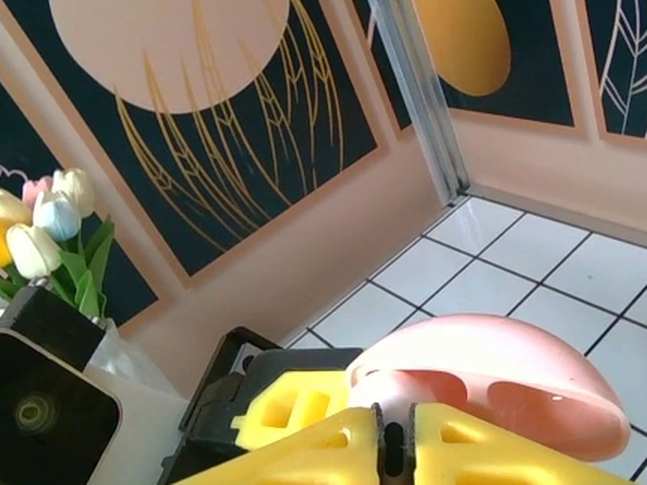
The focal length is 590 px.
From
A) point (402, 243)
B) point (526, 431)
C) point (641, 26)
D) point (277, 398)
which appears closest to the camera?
point (526, 431)

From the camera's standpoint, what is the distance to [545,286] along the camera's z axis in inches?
24.70

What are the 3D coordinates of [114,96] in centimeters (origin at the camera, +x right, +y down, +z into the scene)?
(-21.6, -15.3, 63.4)

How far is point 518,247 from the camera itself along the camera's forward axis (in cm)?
69.5

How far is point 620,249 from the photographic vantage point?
0.62m

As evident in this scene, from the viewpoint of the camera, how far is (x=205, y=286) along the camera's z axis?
745 millimetres

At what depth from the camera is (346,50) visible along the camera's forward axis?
754 millimetres

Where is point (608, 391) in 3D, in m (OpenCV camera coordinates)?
(0.045, 0.024, 0.090)

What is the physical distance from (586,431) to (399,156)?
2.520ft

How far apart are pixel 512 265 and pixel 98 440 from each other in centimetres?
59.3

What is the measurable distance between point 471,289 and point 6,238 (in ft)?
1.51

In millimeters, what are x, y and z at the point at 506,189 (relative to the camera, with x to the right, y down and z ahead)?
(260, -75, 814)

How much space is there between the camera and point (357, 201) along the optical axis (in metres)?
0.82

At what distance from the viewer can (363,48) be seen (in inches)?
30.07

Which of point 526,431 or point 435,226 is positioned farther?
point 435,226

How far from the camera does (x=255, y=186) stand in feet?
2.44

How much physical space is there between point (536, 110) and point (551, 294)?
0.729 feet

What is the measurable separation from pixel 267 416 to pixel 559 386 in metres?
0.07

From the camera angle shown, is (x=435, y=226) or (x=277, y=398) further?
(x=435, y=226)

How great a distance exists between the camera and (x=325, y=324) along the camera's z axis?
0.73 m

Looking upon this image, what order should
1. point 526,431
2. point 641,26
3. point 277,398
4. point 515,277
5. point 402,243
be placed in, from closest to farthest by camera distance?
1. point 526,431
2. point 277,398
3. point 641,26
4. point 515,277
5. point 402,243

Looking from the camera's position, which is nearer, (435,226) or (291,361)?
(291,361)

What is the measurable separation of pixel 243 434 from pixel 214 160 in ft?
1.94
